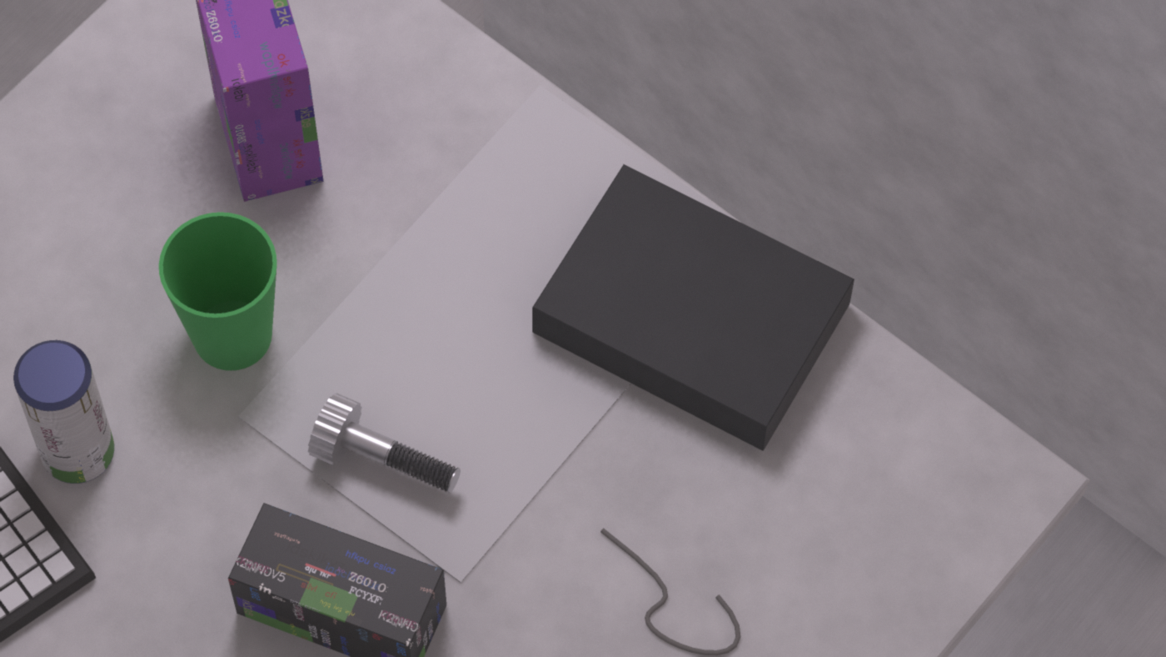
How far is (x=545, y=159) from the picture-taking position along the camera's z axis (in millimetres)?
2401

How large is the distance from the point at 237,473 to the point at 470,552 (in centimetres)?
17.8

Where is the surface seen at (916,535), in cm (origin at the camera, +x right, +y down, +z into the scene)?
(23.6, 14.7, 227.4)

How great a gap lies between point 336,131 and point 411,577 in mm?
397

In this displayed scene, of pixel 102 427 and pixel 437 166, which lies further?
pixel 437 166

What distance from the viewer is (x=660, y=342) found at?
7.508 ft

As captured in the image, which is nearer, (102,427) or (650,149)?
(102,427)

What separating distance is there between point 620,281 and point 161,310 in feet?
1.108

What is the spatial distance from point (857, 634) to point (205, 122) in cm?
62.6

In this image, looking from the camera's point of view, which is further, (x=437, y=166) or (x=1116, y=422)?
(x=1116, y=422)

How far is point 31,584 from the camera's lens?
2234mm

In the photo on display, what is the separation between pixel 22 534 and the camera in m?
2.250

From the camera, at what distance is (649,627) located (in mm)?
2239

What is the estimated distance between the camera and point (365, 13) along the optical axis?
2.457 m

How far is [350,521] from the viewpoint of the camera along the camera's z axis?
227.5 centimetres

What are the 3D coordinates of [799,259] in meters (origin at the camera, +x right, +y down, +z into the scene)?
(0.156, -0.050, 2.318)

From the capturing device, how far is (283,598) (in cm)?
217.6

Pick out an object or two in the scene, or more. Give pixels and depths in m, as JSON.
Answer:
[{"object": "box", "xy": [692, 306], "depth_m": 2.301}]
